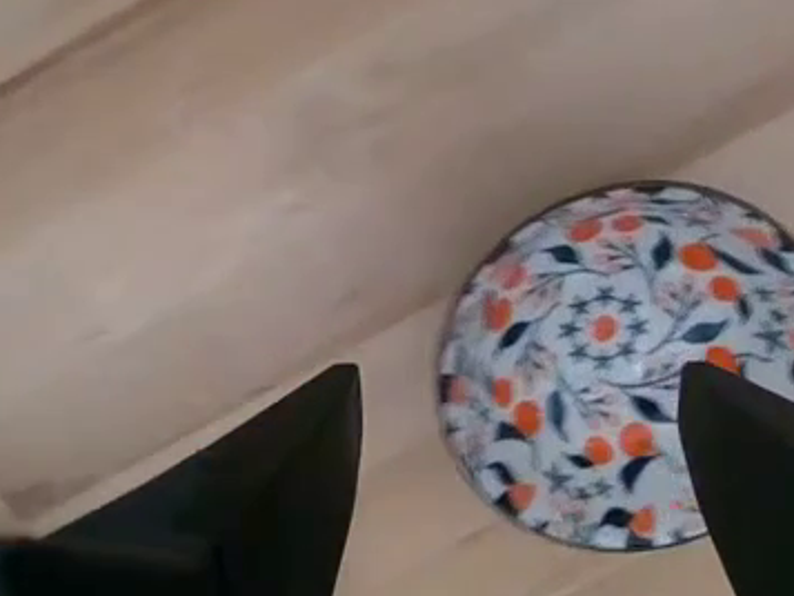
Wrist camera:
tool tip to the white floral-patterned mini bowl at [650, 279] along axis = 14.1 cm
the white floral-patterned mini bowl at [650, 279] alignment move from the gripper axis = 5.5 cm to the right / 3.2 cm down
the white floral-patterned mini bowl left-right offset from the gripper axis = 5.5 cm to the right
